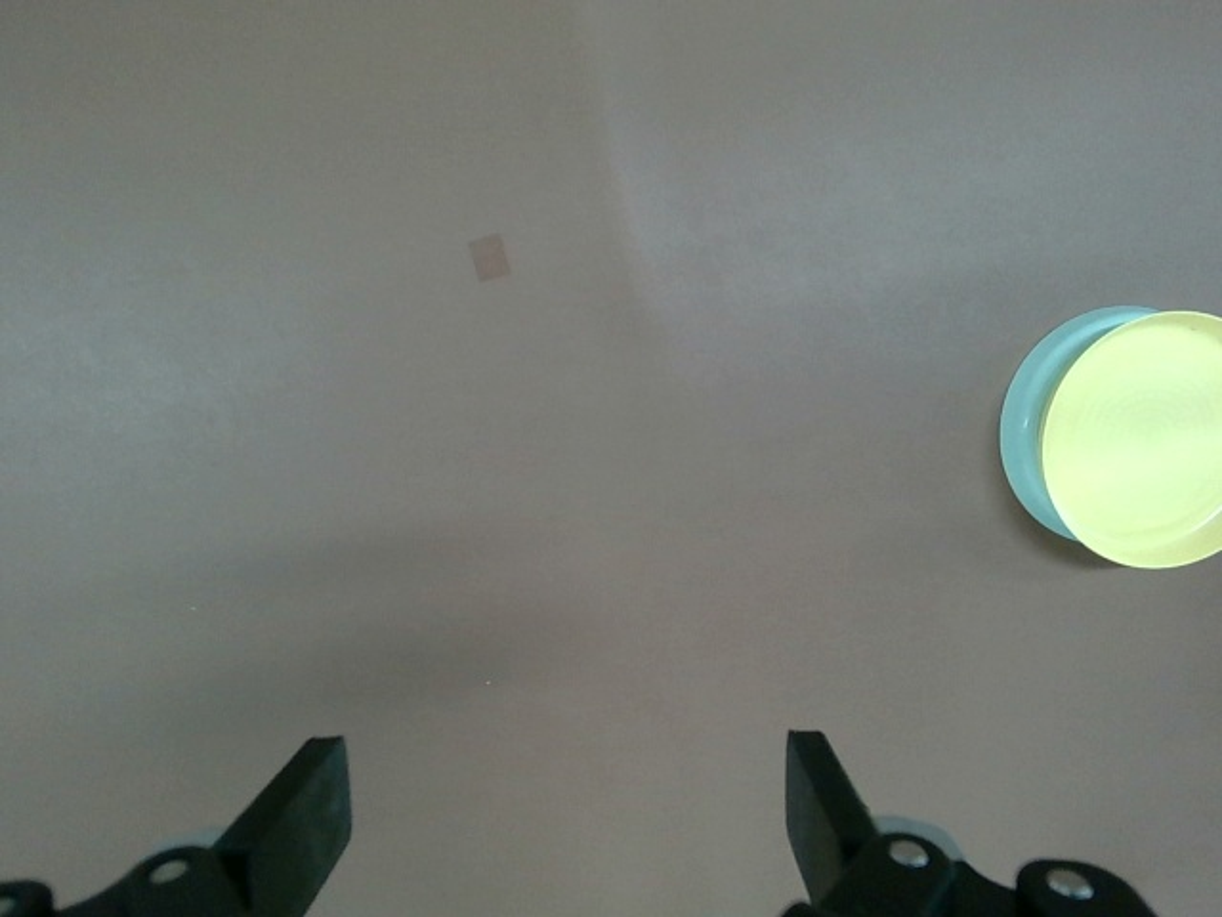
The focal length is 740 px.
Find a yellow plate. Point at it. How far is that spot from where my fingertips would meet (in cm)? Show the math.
Where the fingertips would meet: at (570, 746), depth ~ 16.4 cm
Yellow plate: at (1131, 438), depth ~ 54.5 cm
Ahead = object depth - fingertip depth = 54.5 - 16.4 = 38.1 cm
Right of the fingertips ~ 39.3 cm
Down from the fingertips ~ -8.3 cm
Total distance = sqrt(ahead**2 + right**2 + down**2) = sqrt(38.1**2 + 39.3**2 + (-8.3)**2) = 55.4 cm
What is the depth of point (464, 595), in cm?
56.0
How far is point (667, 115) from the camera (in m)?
0.522
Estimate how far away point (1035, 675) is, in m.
0.583
